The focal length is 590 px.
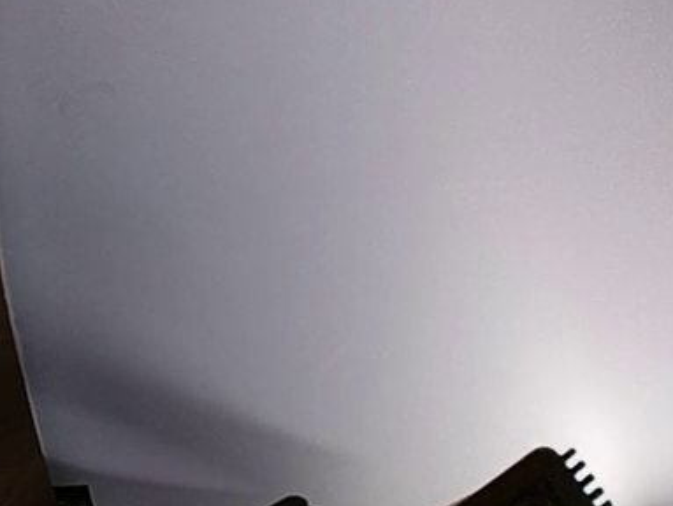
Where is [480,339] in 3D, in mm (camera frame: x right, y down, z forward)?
(166, 97, 662)

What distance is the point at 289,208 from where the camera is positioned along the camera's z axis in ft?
2.119

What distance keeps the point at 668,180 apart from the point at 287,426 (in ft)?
1.830

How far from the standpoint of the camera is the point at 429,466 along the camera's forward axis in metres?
0.666

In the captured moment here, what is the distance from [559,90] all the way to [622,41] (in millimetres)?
119

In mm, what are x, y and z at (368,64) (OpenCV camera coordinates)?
(38, -212, 643)

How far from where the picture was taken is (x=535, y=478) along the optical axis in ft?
0.544

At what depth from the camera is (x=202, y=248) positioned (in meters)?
0.643

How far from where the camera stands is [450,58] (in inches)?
25.46

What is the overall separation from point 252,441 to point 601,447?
0.441 metres

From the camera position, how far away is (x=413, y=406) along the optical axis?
66.1 cm

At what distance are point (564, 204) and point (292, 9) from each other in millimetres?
380

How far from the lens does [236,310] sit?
2.125 ft

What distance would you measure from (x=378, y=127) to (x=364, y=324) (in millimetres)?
218

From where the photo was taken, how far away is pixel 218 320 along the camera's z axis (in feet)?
2.124

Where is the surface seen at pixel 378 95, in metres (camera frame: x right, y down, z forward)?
(0.048, -0.175, 0.645)

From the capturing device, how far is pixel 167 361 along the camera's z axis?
64.6 cm

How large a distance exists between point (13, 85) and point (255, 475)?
558 millimetres
